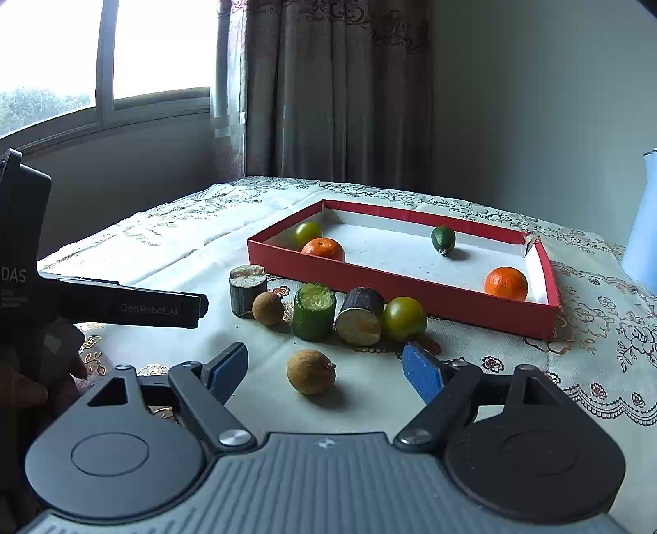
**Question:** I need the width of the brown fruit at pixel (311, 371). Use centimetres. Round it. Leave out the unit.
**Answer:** 3

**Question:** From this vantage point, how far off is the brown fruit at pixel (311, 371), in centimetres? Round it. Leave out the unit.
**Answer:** 18

